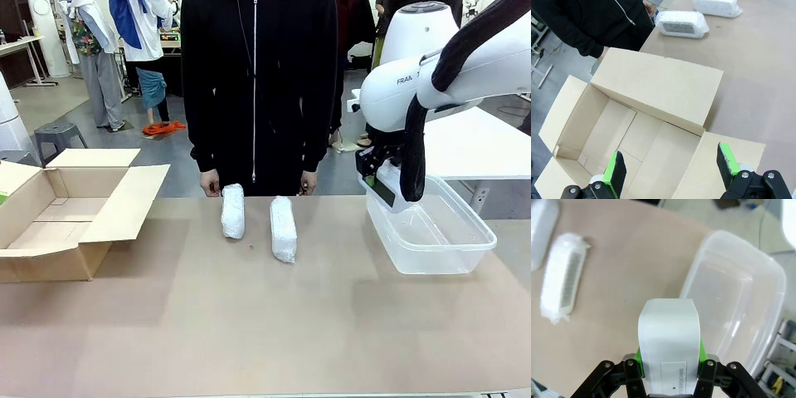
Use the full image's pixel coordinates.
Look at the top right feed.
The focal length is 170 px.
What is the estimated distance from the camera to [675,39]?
562 millimetres

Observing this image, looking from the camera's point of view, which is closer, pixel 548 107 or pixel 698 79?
pixel 698 79

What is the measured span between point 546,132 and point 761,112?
637 mm

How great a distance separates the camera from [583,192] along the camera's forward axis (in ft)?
0.29

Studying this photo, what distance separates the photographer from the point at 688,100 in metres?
0.34

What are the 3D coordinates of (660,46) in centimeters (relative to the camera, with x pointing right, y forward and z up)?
(-1.1, 57.4, 18.4)

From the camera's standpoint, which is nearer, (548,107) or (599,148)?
(599,148)

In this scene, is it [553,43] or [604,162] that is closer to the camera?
[604,162]

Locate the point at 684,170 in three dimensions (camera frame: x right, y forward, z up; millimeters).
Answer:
(49, 381, -168)

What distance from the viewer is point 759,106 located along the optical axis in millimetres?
383

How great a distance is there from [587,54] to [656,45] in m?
0.34

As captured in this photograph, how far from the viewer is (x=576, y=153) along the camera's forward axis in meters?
0.49

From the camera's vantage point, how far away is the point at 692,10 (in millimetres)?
600

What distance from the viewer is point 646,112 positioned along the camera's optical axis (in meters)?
0.47

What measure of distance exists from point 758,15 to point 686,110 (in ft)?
1.51

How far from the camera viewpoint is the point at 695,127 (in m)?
0.34

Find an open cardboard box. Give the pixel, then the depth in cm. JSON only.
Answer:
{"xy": [654, 106], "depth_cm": 35.9}

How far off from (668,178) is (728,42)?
1.402 ft
